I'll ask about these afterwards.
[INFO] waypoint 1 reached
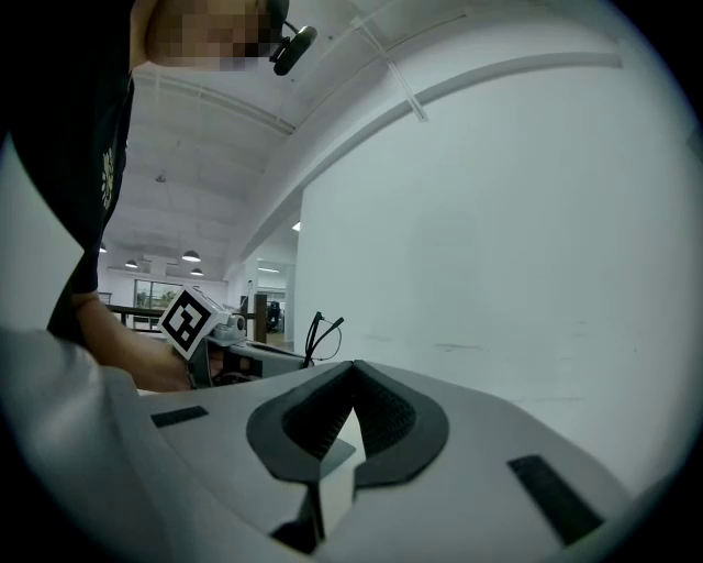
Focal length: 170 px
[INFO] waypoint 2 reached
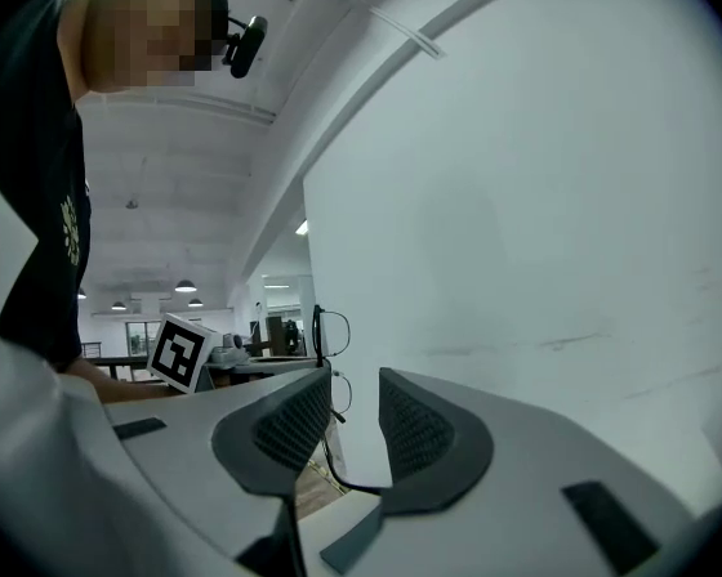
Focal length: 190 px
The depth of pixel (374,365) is 73.8cm.
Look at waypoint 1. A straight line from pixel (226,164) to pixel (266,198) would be 155.6cm long.
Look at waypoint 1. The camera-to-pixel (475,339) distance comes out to 39.7cm.
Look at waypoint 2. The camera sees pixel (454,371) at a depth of 49.9cm.
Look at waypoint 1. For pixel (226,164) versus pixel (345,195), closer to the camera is pixel (345,195).
